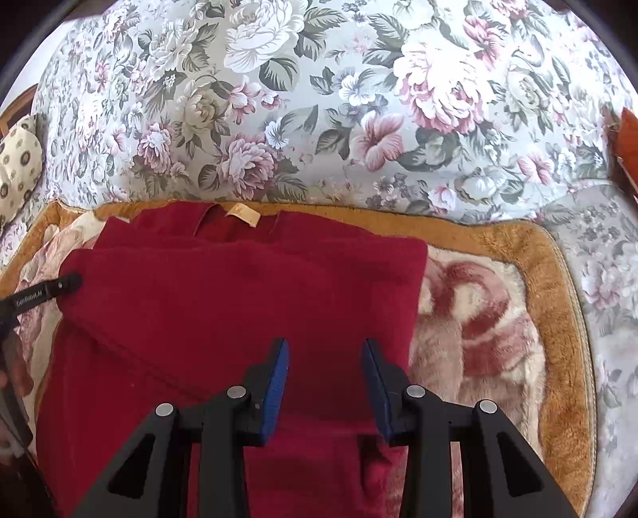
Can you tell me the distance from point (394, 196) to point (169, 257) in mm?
244

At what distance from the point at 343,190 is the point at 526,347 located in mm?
252

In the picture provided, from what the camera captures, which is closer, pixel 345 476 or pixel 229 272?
pixel 345 476

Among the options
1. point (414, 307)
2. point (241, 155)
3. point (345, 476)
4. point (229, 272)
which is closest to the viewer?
point (345, 476)

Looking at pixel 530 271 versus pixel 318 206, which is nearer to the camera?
pixel 530 271

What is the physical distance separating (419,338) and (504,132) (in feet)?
0.817

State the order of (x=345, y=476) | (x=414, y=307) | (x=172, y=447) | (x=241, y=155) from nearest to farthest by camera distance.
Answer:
(x=172, y=447) → (x=345, y=476) → (x=414, y=307) → (x=241, y=155)

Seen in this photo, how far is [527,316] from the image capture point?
0.557ft

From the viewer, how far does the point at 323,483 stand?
10.5 centimetres

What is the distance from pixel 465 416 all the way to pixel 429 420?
0.019m

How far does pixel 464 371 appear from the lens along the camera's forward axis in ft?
0.508

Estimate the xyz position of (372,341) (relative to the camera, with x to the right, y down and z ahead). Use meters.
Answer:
(0.023, 0.027, 0.107)

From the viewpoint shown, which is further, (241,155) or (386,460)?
(241,155)

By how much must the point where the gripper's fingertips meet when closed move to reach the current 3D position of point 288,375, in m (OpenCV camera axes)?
(-0.020, 0.018, 0.005)

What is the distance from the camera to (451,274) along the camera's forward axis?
207 mm

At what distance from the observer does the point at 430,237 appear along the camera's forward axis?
0.243 meters

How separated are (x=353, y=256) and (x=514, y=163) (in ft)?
0.764

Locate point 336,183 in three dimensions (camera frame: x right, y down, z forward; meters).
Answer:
(0.018, -0.113, 0.265)

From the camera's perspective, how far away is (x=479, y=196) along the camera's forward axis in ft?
0.760

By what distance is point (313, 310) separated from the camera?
0.153 metres

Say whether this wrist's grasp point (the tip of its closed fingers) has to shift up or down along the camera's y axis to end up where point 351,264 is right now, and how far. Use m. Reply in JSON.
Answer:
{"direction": "up", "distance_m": 0.049}

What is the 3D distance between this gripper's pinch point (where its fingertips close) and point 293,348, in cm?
2.2

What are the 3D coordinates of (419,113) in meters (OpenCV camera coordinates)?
(0.104, -0.178, 0.199)

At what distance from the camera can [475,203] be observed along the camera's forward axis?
0.239 metres

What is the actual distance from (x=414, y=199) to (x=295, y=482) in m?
0.287

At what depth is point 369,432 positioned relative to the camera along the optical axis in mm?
118

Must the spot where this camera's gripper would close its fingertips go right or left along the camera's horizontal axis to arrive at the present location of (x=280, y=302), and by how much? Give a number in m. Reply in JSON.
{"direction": "left", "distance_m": 0.028}
